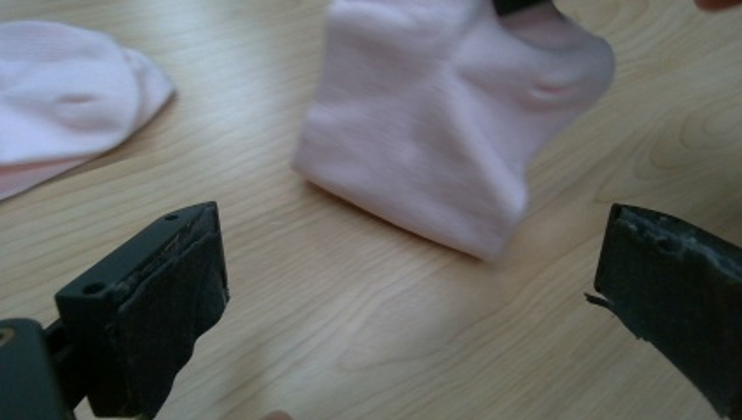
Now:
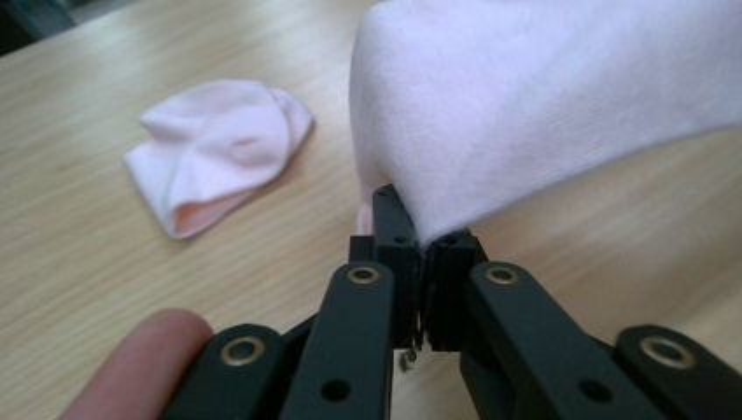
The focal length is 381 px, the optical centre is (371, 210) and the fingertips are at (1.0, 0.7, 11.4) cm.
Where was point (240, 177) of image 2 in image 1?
[65, 141]
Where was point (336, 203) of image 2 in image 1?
[190, 184]
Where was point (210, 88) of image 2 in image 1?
[36, 28]
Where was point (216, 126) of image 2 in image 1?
[37, 76]
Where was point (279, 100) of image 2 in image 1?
[131, 61]
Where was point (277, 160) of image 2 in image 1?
[119, 126]
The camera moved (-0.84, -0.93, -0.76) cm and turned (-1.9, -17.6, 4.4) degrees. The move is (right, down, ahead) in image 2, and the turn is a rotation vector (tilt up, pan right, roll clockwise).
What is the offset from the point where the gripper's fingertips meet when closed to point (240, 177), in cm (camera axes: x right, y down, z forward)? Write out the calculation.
Match in image 1: (65, 141)
Lens distortion: small, but the point shifts too little to triangulate reliably
Depth by eye ≈ 18.5 cm
Right of the camera = (x - centre x) * depth / focal length = (240 - 371) * 18.5 / 381 = -6.4 cm
Down from the camera = (y - centre y) * depth / focal length = (177 - 210) * 18.5 / 381 = -1.6 cm
Offset = (right, down, depth) - fingertips = (-6.4, -1.6, 18.5) - (1.0, 0.7, 11.4) = (-7.4, -2.3, 7.1) cm
Would closing now pinch that exact spot? no
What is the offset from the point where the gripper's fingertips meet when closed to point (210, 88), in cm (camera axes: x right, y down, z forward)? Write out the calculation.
Match in image 1: (36, 28)
Lens distortion: small
With the camera's turn undone = (36, 28) rotated by (1.9, 17.6, -4.4) degrees = (190, 66)
Disparity in y = 66 - 88 = -22 px
Pixels from centre = 66 - 210 = -144 px
Depth = (focal length * move down - pixels from centre * move ahead) / disparity = (381 * (-0.93) - (-144) * (-0.76)) / (-22) = (-354.33 - 109.44) / (-22) = -463.77 / (-22) = 21.1 cm
Right of the camera = (x - centre x) * depth / focal length = (210 - 371) * 21.1 / 381 = -8.9 cm
Down from the camera = (y - centre y) * depth / focal length = (88 - 210) * 21.1 / 381 = -6.8 cm
Offset = (right, down, depth) - fingertips = (-8.9, -6.8, 21.1) - (1.0, 0.7, 11.4) = (-9.9, -7.5, 9.7) cm
Would closing now pinch that exact spot? no
